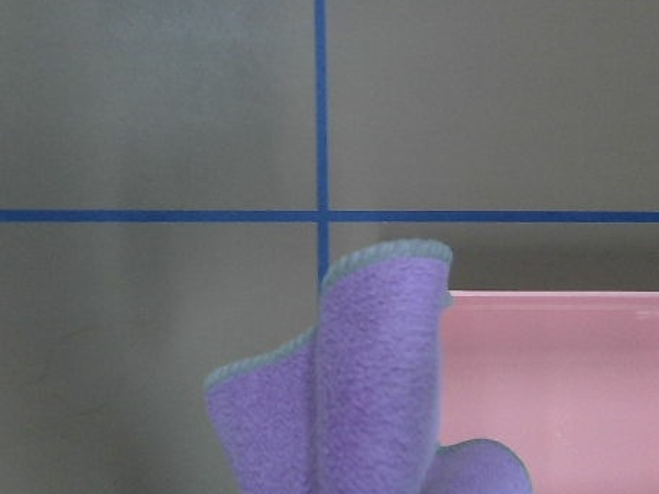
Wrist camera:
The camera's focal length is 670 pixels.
the surface at (502, 175) z distance from camera: 62.5 cm
nearer the camera, the surface at (428, 83) or the surface at (125, 397): the surface at (125, 397)
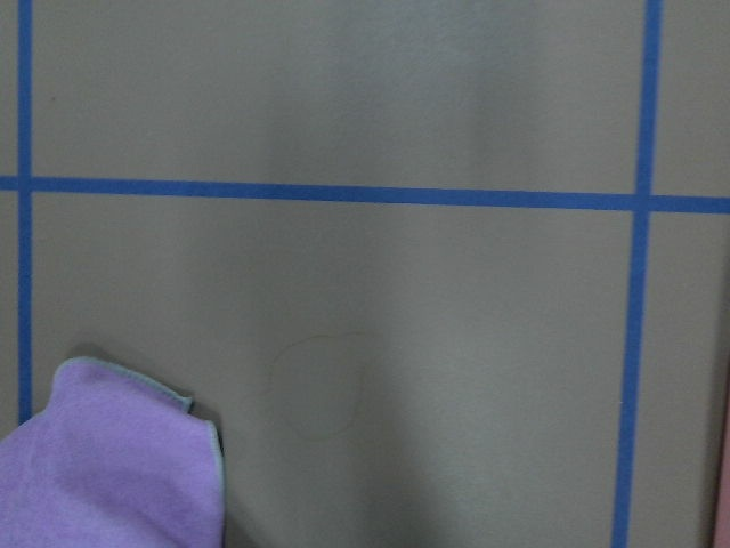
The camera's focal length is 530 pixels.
the surface at (356, 410) z distance from camera: 34.6 cm
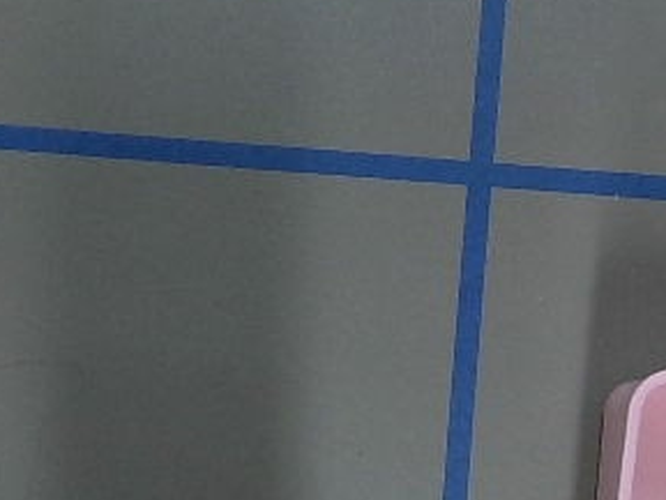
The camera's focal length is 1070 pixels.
the surface at (641, 77) z distance from camera: 42.9 cm
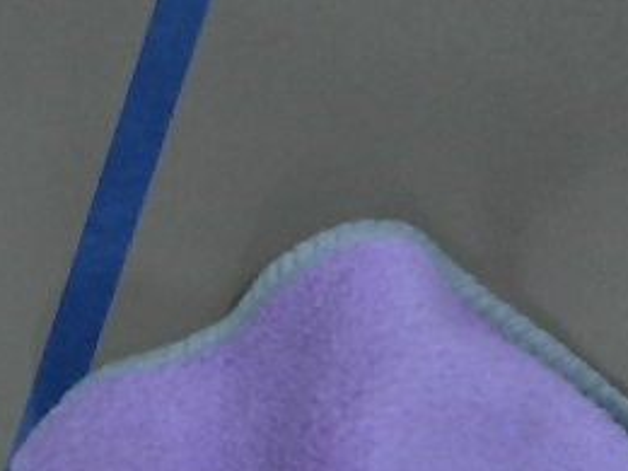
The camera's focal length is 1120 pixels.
the surface at (295, 448) z distance from camera: 21.4 cm
